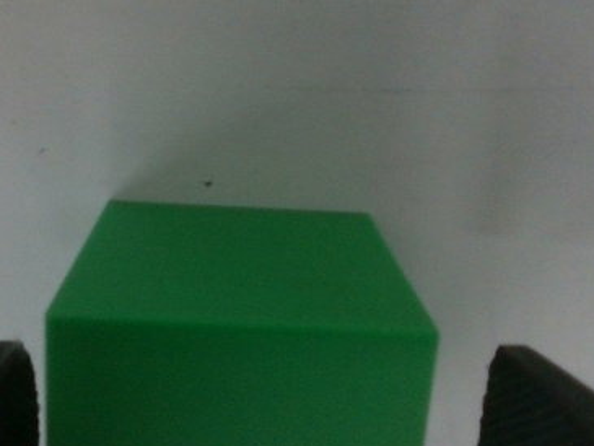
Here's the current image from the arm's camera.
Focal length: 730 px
How far is the green cube laterally from where the fingertips are, in metres?
Answer:
left 0.003 m
Should the arm shift up or down, in the image from its camera, to be aimed at the green cube?
Answer:
up
If I'm looking through this camera, how far away is the green cube, in metres?
Answer:
roughly 0.105 m
